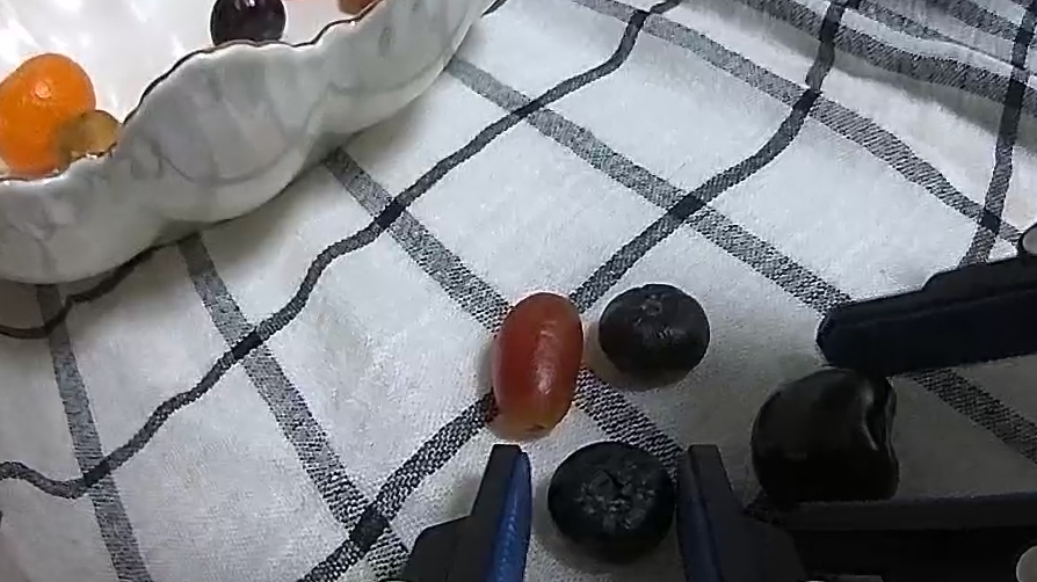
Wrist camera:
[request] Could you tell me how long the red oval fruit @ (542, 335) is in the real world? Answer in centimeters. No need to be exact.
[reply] 3 centimeters
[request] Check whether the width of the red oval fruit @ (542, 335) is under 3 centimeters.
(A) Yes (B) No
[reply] A
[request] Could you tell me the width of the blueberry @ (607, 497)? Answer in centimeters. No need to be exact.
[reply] 2 centimeters
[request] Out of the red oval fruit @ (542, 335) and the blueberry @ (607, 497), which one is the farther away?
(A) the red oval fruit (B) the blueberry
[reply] A
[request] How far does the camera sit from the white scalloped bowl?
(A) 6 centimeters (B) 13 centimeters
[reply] B
